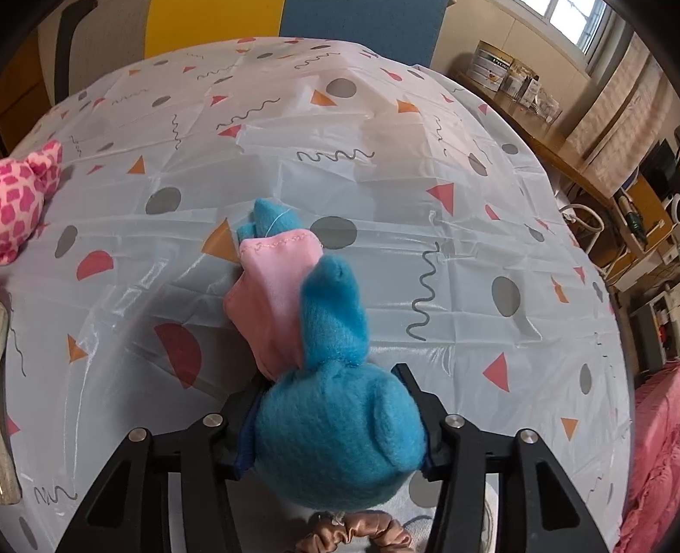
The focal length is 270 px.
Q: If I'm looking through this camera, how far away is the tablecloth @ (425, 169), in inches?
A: It's 7.6 in away.
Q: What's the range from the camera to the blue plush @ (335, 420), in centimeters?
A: It's 6.5 cm away.
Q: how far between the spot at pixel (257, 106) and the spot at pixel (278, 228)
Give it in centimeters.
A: It's about 17.7 cm.
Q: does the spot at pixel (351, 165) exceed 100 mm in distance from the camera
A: Yes.
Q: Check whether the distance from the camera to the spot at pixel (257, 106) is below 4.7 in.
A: No.
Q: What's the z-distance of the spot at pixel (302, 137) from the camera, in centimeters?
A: Close to 19.4 cm.
